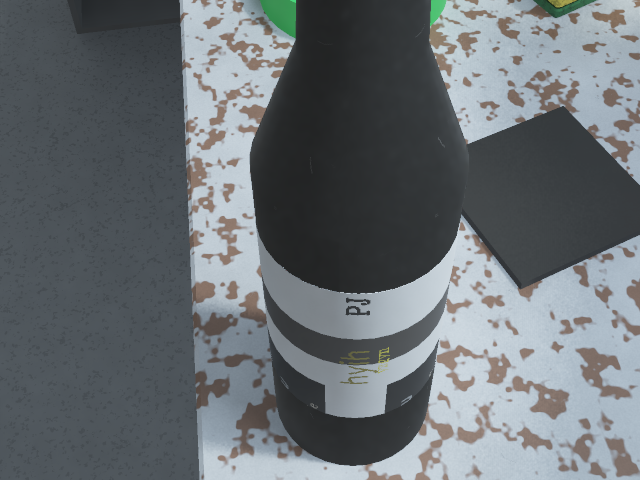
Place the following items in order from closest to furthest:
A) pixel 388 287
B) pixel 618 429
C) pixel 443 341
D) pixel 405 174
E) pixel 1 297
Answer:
pixel 405 174
pixel 388 287
pixel 618 429
pixel 443 341
pixel 1 297

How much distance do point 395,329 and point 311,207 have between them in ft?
0.188

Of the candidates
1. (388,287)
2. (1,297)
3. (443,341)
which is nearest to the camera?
(388,287)

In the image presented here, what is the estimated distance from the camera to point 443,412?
1.157 ft

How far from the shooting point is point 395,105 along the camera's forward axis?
0.211 metres

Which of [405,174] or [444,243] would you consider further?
[444,243]

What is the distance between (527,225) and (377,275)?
0.585 ft

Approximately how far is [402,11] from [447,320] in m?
0.205

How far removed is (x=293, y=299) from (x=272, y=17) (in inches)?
10.59

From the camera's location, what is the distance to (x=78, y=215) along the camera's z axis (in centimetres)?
157.0

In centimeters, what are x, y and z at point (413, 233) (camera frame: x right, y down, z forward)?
(2.4, -0.2, 23.2)

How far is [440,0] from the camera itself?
0.487 metres

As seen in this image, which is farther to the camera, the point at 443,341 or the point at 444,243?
the point at 443,341

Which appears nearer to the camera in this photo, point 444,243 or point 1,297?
point 444,243

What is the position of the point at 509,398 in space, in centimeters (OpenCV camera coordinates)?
(7.4, 6.2, 35.6)

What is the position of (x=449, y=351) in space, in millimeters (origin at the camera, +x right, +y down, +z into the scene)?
(53, 45, 369)

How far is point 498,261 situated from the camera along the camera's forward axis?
1.299ft

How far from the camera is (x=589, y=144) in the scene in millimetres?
432

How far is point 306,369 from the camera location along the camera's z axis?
291 mm

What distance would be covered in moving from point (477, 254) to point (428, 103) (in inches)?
7.48

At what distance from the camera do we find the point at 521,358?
36.7 centimetres

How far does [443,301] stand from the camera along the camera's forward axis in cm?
28.2

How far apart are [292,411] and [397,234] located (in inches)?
4.66
